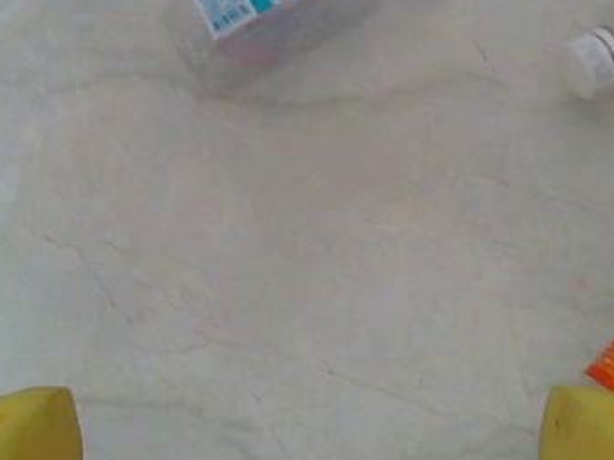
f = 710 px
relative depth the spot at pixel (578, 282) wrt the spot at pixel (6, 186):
-10 centimetres.
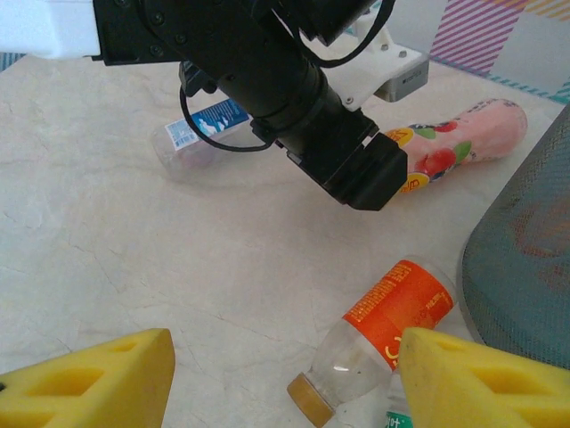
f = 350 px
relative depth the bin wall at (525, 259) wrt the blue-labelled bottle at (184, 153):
-16 centimetres.
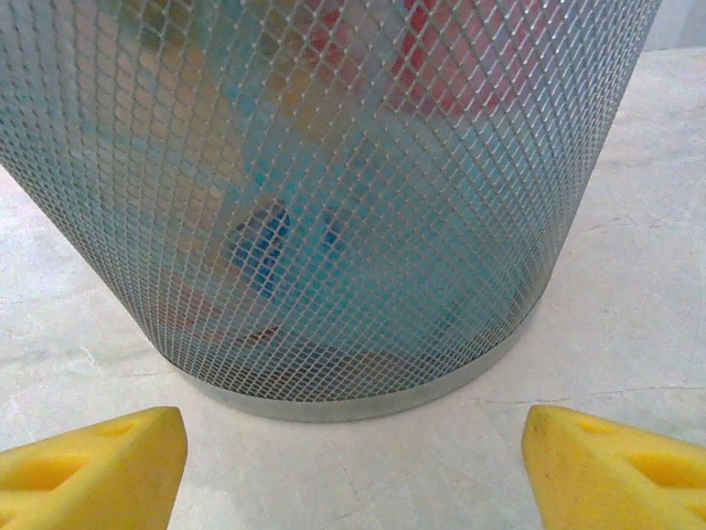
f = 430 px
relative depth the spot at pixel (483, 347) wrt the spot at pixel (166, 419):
7 centimetres.
